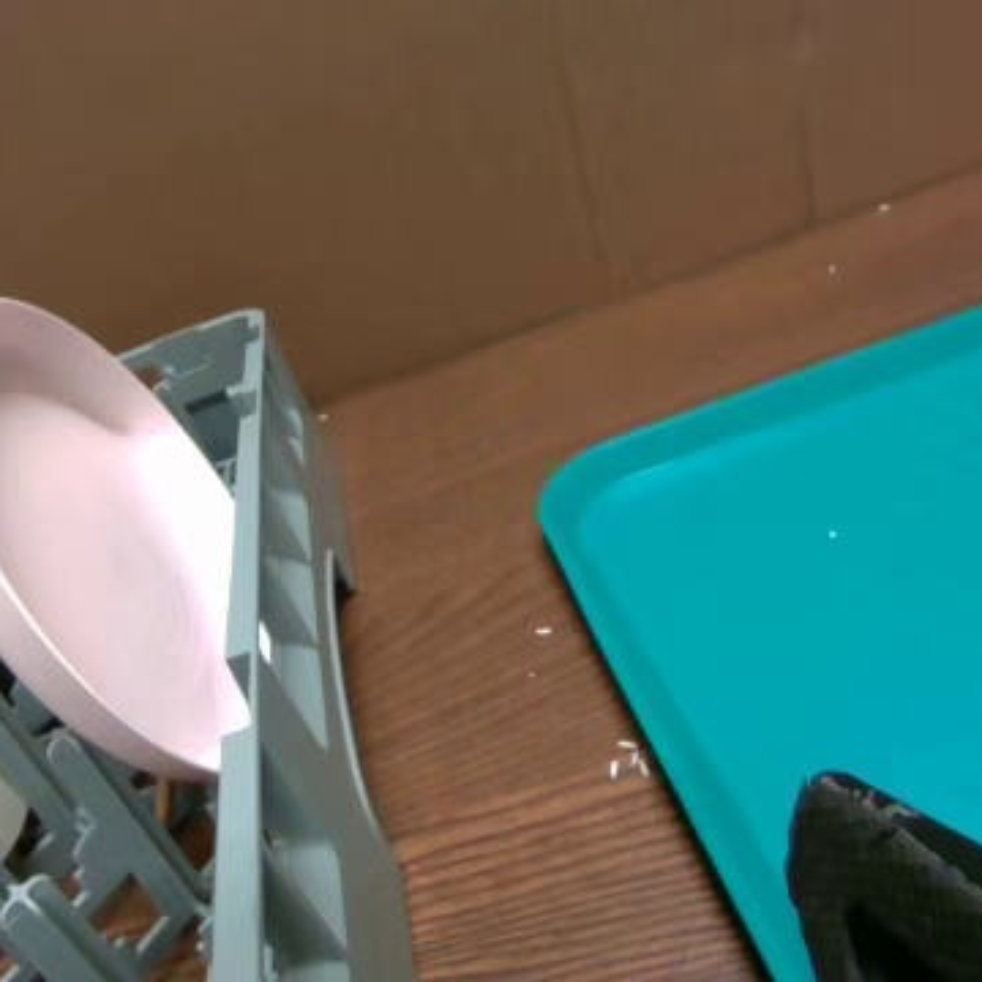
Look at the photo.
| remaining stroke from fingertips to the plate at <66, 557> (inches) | 6.8 |
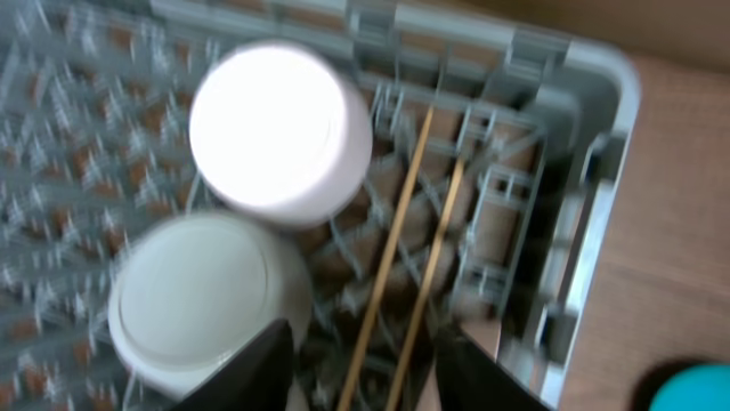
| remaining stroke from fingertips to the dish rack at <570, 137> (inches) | 6.4 |
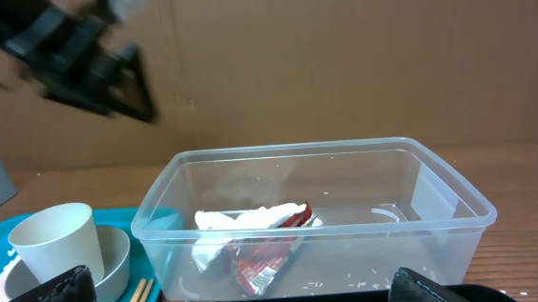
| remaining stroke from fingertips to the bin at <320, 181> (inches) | 12.3 |
